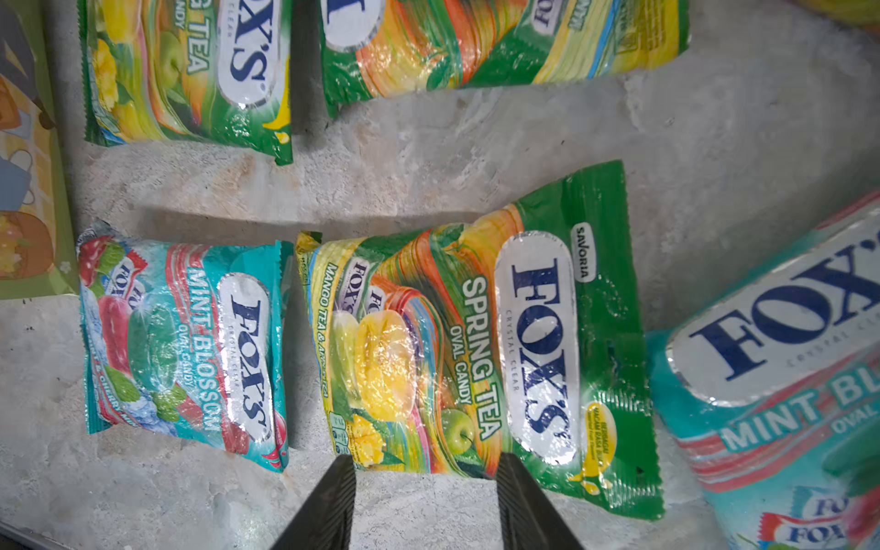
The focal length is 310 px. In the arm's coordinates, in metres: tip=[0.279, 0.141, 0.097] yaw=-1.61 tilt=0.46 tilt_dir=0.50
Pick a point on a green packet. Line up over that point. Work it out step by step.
Green packet: pixel (475, 356)
Going straight down, the gripper lands at: (447, 405)
Gap right in the image ≈ 0.012 m
Gap up in the image ≈ 0.021 m
Image right, in the arm's axes = (cos(yaw), sin(yaw)) = (cos(-1.61), sin(-1.61)) = (-0.039, -0.999)
Image up, in the arm's axes = (-sin(yaw), cos(yaw)) = (0.999, -0.039)
Move = gap right × image right + gap up × image up = 0.012 × (-0.039, -0.999) + 0.021 × (0.999, -0.039) = (0.021, -0.013) m
Goal = tip + move = (0.279, 0.141) + (0.021, -0.013) = (0.300, 0.128) m
Distance to move = √(0.021² + (-0.013)²) = 0.025 m
Already lined up (within 0.02 m)? 0.025 ≥ 0.02, so no
